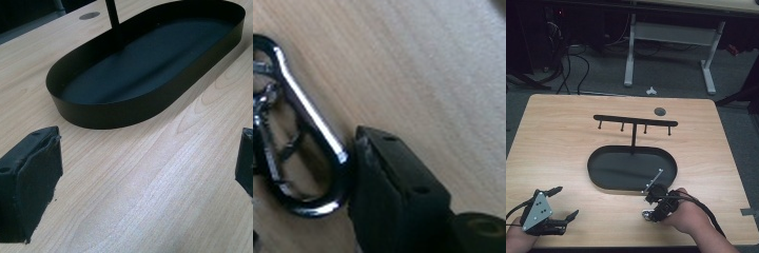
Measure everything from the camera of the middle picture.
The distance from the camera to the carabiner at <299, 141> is 11 centimeters.
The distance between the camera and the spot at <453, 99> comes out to 12 centimeters.
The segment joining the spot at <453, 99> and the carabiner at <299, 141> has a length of 4 centimeters.
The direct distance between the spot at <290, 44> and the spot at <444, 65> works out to 4 centimeters.
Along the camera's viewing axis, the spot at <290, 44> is 11 centimeters out.
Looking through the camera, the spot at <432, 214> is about 7 centimeters away.
